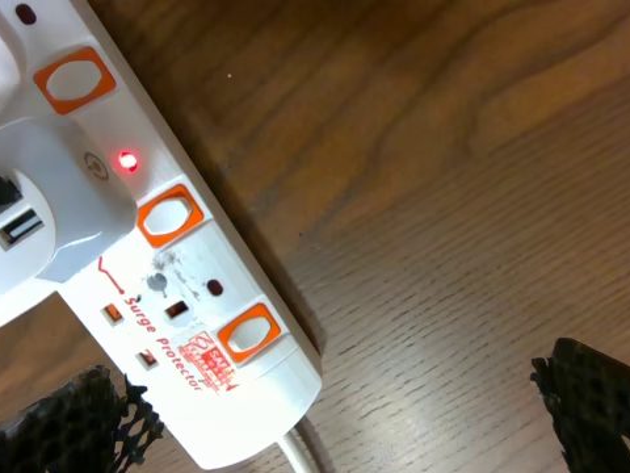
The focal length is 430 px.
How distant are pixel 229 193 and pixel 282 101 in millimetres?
42

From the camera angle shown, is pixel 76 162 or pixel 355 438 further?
pixel 355 438

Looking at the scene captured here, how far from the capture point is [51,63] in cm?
13.6

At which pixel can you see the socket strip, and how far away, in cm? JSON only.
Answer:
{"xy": [183, 281], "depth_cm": 15.5}

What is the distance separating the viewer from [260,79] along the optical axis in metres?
0.160

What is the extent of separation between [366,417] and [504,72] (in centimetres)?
15.9

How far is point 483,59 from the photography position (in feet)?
0.520

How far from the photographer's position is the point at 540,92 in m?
0.162

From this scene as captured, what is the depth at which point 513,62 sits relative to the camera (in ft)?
0.521

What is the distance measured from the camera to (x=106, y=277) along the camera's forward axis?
0.505ft

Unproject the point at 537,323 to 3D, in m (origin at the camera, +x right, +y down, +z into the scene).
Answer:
(0.098, 0.039, 0.187)

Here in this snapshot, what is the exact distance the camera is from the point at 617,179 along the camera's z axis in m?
0.170

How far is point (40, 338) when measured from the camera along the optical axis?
18.8 centimetres

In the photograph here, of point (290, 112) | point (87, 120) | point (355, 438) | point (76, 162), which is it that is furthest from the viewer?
point (355, 438)

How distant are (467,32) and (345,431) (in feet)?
0.586

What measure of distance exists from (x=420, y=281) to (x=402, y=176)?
46mm

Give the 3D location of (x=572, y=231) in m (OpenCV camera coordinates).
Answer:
(0.108, -0.002, 0.176)

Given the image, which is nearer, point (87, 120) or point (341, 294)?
point (87, 120)
